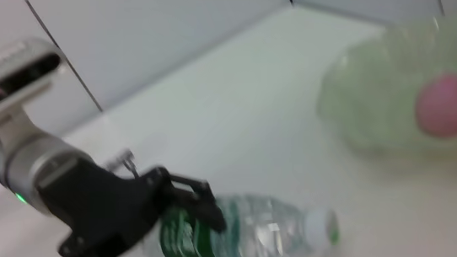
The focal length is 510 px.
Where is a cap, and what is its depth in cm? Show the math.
Location: (322, 234)
Edge pixels: (322, 209), (322, 249)
Apparent span = 249 - 209 = 40 px
Actual span ≈ 3.0 cm
Depth = focal length × actual span / apparent span = 510 × 3.0 / 40 = 38.2 cm
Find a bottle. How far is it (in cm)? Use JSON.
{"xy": [268, 232], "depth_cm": 41.2}
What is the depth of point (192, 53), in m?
0.923
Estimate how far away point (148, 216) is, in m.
0.344
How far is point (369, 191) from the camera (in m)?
0.462
